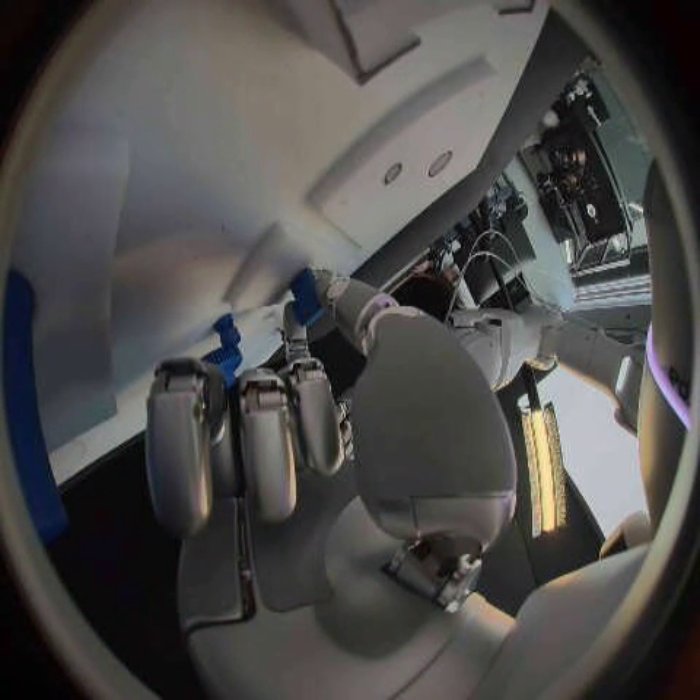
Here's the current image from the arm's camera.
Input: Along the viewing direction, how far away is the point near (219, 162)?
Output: 4.0 cm.
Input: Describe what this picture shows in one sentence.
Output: A grey robotic hand with jointed fingers reaches toward a large pale surface with blue parts near it, with cluttered equipment in the background.
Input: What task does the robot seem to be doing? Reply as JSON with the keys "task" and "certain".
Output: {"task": "gripping or handling a pale object with blue parts", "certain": false}
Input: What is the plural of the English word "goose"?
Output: Geese
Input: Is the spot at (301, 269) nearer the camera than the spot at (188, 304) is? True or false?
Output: False.
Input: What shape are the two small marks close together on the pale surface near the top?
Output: Oval
